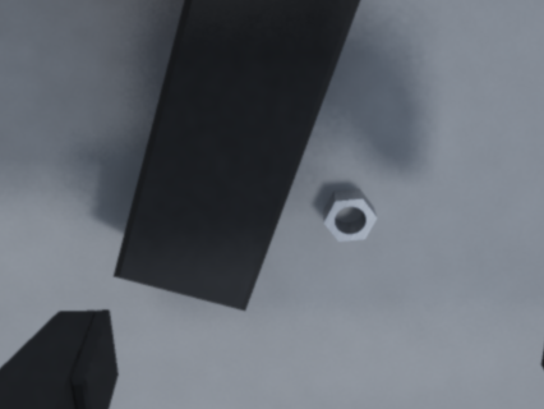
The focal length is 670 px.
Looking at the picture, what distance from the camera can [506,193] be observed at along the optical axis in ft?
0.471

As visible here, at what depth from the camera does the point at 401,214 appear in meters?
0.146

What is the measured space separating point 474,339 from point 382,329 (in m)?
0.022

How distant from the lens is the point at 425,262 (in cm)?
15.2

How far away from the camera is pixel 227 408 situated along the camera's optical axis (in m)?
0.172

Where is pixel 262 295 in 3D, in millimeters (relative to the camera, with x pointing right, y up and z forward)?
(-2, -21, 156)

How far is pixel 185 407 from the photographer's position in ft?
0.564

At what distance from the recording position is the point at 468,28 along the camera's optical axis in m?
0.127

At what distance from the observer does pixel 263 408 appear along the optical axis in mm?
172

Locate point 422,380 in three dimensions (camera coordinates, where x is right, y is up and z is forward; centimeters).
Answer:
(3.7, -4.3, 16.8)

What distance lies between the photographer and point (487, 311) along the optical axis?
158mm

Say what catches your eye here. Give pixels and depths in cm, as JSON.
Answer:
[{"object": "block", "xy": [248, 76], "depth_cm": 11.4}, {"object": "nut", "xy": [349, 228], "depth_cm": 14.5}]
